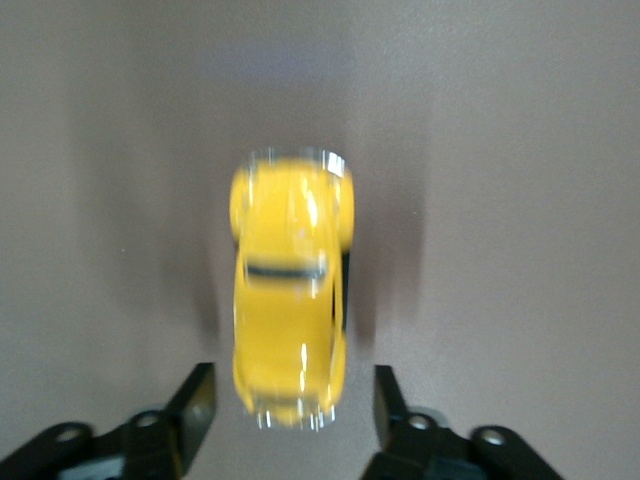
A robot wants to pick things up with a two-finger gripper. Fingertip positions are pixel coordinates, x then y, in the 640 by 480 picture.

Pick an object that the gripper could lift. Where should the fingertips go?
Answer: [[220, 279], [369, 276]]

